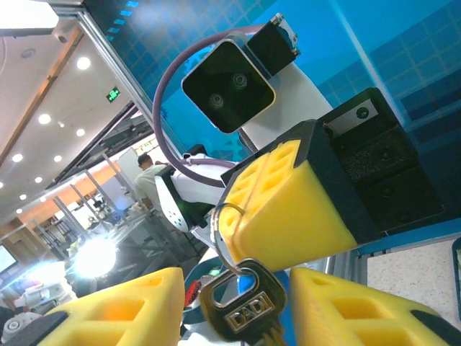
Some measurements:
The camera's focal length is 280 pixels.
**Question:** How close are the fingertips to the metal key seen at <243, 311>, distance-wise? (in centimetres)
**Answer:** 1.0 cm.

